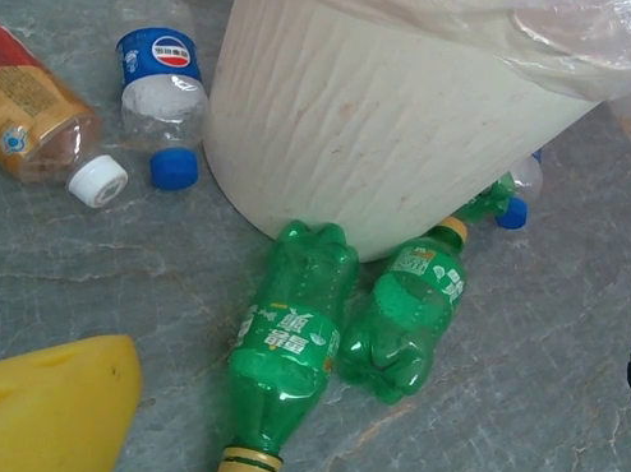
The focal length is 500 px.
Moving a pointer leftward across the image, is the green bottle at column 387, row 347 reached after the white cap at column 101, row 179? no
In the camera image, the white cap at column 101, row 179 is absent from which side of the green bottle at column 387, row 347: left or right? right
